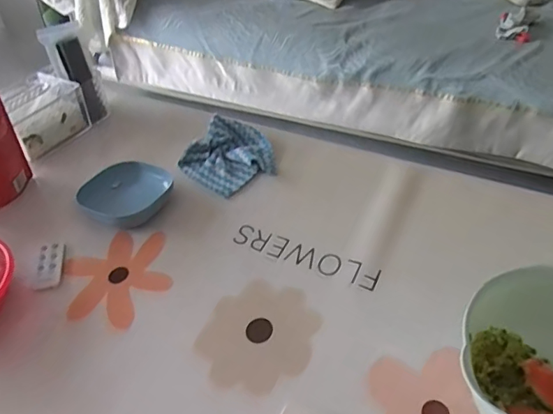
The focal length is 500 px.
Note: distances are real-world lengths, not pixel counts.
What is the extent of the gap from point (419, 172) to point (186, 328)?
45.6 centimetres

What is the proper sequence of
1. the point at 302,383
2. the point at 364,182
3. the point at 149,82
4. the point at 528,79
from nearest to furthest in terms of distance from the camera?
the point at 302,383 < the point at 364,182 < the point at 528,79 < the point at 149,82

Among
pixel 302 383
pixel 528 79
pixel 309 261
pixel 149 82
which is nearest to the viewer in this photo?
pixel 302 383

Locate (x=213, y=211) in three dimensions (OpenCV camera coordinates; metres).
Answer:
(-0.098, 0.007, 0.778)

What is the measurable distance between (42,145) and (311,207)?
0.51 metres

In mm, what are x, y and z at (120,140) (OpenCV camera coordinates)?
(-311, -133, 990)

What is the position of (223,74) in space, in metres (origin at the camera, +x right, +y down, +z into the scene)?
(-0.164, -0.406, 1.533)

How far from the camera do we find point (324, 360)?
0.58 m

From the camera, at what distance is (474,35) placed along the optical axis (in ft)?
4.23

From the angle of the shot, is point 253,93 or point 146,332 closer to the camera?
point 146,332

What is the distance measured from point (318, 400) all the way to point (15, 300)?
0.42 metres

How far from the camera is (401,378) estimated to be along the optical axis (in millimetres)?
566

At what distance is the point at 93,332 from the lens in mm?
624

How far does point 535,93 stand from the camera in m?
1.20

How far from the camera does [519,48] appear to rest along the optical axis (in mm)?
1253

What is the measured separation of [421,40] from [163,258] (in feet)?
3.10

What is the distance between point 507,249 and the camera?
0.79 metres

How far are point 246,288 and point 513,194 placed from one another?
453 millimetres

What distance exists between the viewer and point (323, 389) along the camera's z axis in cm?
55.2

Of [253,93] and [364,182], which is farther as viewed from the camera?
[253,93]

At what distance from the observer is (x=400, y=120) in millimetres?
1396

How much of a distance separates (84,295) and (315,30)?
0.96 m

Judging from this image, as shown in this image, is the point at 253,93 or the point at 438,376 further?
the point at 253,93
